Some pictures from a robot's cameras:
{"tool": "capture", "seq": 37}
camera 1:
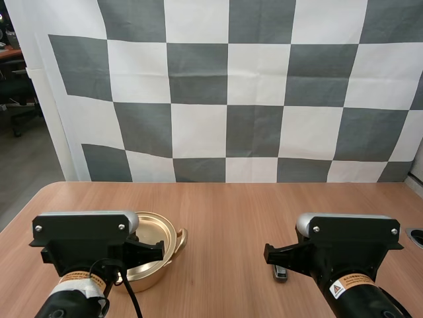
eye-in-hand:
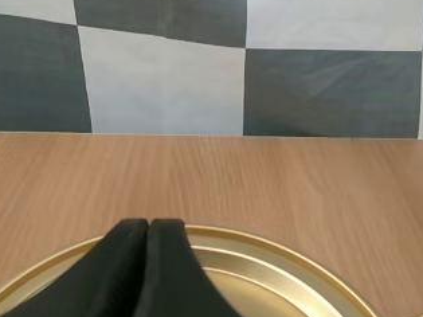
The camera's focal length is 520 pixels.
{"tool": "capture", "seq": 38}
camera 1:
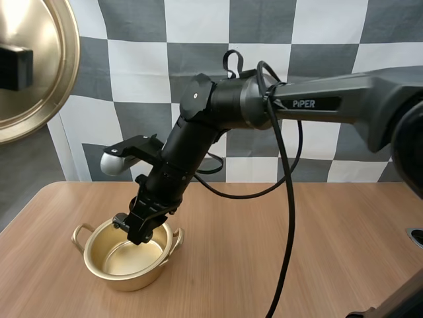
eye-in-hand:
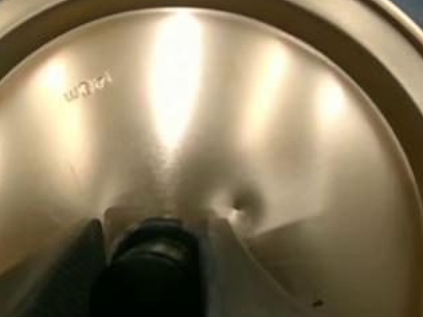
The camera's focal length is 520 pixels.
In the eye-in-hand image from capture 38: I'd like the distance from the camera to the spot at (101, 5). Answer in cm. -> 14.6 cm
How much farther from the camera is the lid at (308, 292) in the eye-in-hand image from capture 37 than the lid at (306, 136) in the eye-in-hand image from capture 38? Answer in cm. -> 8.3 cm
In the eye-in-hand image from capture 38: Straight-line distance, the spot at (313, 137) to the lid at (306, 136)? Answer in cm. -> 0.2 cm
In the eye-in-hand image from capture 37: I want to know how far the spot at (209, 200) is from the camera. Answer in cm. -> 39.2 cm
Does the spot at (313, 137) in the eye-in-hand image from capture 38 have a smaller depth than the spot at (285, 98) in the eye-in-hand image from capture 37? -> yes
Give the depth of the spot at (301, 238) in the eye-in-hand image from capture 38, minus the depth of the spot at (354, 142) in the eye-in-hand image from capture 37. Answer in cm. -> -31.7 cm
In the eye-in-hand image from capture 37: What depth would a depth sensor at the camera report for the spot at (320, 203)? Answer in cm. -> 39.3 cm
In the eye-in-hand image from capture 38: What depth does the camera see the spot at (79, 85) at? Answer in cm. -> 14.7 cm
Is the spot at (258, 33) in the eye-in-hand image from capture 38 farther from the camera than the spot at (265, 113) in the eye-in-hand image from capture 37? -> no
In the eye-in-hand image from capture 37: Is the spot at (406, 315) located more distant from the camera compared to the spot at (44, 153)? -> no
